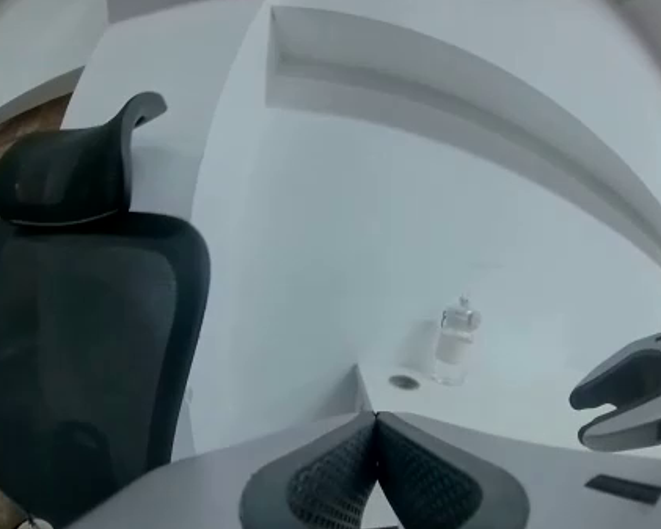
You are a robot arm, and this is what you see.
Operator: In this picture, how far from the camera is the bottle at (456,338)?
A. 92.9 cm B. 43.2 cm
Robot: B. 43.2 cm
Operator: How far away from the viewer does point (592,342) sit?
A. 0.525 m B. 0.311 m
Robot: A. 0.525 m
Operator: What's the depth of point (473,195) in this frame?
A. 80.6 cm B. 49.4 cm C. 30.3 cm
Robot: B. 49.4 cm
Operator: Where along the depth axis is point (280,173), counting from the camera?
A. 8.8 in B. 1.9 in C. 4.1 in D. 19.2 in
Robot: D. 19.2 in
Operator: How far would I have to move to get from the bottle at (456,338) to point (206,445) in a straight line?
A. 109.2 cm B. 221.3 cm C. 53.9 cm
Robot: C. 53.9 cm
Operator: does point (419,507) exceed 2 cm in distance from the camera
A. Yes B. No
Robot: A. Yes
